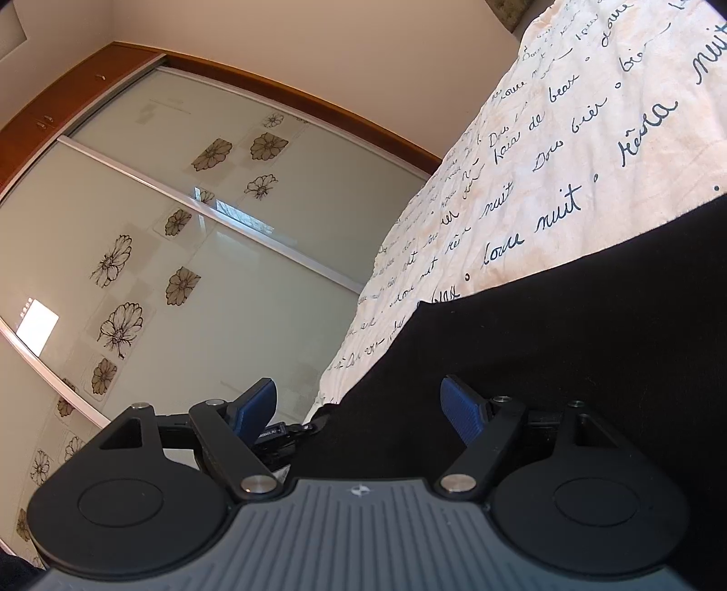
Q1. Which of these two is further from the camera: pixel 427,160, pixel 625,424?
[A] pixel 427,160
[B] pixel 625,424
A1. A

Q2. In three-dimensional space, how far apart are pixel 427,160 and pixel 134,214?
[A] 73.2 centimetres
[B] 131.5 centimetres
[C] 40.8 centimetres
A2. B

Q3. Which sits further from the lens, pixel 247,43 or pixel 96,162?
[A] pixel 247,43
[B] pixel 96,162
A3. A

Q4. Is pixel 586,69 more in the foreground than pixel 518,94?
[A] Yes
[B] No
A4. A

